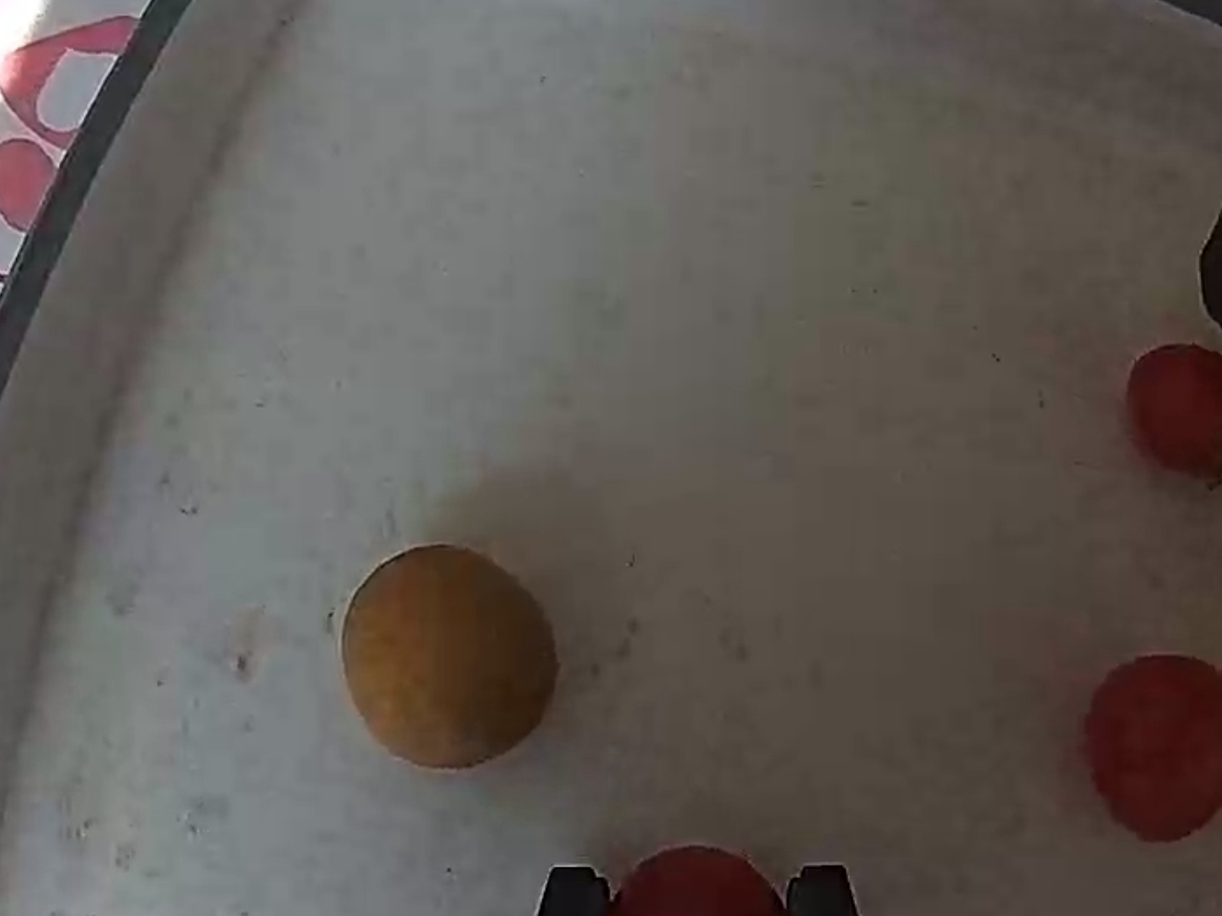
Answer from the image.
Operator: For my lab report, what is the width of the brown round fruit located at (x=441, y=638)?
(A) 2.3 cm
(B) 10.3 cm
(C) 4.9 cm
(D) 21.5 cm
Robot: A
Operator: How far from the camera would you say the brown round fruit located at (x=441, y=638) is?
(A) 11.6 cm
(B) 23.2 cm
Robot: A
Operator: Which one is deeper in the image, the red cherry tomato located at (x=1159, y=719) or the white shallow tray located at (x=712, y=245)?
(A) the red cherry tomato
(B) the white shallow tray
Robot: B
